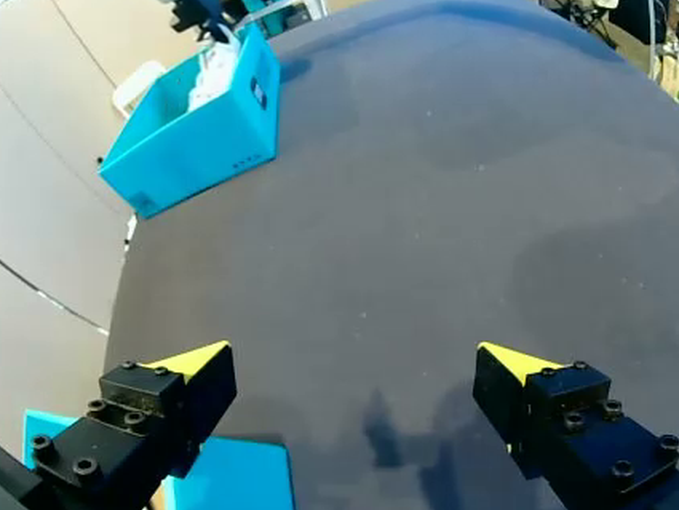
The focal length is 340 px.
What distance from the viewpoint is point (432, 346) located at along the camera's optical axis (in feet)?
0.93

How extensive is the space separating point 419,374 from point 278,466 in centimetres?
15.2

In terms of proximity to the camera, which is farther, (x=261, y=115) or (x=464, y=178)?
(x=261, y=115)

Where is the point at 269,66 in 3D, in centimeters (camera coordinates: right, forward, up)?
(-15.3, 61.7, 38.9)

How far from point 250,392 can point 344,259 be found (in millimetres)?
175

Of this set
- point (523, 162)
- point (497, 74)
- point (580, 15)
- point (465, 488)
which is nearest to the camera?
point (465, 488)

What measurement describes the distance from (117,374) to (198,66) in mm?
820

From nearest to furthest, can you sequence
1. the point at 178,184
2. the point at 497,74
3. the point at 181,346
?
the point at 181,346
the point at 497,74
the point at 178,184

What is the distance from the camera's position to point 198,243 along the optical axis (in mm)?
474

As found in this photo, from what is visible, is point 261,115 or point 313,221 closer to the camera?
point 313,221

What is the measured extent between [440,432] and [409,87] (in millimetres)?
485

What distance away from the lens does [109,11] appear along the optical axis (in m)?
1.51

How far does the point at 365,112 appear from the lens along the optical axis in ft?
1.62

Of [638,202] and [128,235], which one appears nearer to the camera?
[638,202]

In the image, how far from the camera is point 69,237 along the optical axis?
4.531ft

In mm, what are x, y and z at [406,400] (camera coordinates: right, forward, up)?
(55, 267, -125)

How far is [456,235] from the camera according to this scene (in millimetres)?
329

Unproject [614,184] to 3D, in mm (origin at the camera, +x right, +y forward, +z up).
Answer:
(304, 278, 70)

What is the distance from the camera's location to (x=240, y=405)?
1.043 ft

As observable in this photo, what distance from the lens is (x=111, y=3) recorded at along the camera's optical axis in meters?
1.48

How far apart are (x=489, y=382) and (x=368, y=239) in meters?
0.28

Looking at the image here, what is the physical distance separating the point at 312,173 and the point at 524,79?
35.8cm

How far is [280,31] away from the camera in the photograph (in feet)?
5.61
